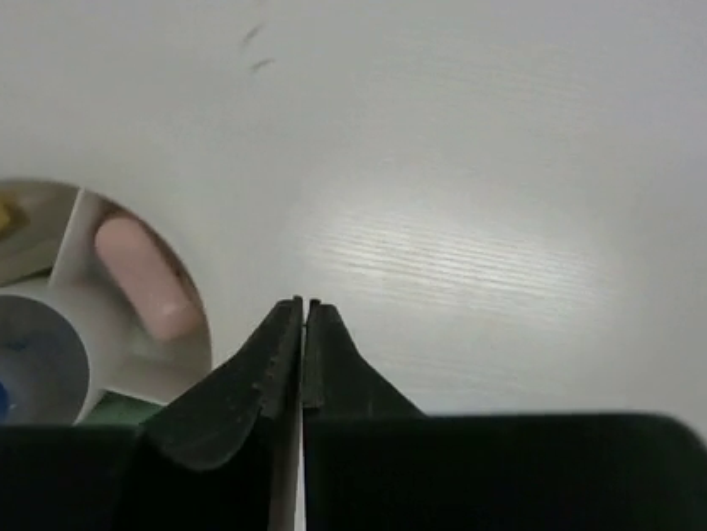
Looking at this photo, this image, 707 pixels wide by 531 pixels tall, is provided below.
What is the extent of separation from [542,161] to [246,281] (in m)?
0.180

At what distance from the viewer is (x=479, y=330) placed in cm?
37.8

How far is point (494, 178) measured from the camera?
1.232 ft

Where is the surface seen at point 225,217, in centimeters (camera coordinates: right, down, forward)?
(-6.9, -2.6, 35.3)

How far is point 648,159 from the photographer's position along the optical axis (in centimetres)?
38.9

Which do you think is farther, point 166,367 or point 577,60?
point 577,60

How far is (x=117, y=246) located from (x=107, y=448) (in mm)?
257

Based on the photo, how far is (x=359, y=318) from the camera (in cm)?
36.8

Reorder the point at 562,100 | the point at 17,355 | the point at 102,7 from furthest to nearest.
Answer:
1. the point at 562,100
2. the point at 102,7
3. the point at 17,355

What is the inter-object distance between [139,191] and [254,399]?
11.01 inches

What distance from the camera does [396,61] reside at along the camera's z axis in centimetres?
36.3

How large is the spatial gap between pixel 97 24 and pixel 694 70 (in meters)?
0.341

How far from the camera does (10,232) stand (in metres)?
0.311

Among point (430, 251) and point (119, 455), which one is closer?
point (119, 455)

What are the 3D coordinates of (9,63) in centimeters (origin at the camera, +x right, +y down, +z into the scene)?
(-17.8, -10.4, 33.1)

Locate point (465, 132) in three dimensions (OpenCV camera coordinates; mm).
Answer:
(63, -75, 371)

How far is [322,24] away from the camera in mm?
355

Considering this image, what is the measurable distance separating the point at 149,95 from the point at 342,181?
0.369ft

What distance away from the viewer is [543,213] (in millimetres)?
381

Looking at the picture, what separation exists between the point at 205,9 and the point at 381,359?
0.696 ft

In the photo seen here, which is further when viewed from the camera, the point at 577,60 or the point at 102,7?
the point at 577,60

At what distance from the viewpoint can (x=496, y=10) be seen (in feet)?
1.215

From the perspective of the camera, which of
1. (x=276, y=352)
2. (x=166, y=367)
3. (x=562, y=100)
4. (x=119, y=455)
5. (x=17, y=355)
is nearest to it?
(x=119, y=455)
